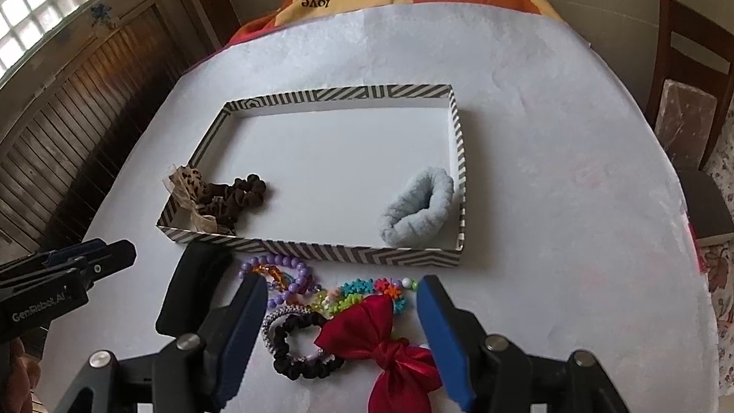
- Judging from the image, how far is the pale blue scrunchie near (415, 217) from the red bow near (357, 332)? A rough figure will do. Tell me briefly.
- Straight line: 10 cm.
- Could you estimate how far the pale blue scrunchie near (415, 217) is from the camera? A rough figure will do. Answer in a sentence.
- It's 25 cm away.
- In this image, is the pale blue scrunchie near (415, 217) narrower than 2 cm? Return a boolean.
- False
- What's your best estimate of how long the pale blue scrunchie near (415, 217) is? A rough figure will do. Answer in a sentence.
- I'd guess 8 cm.
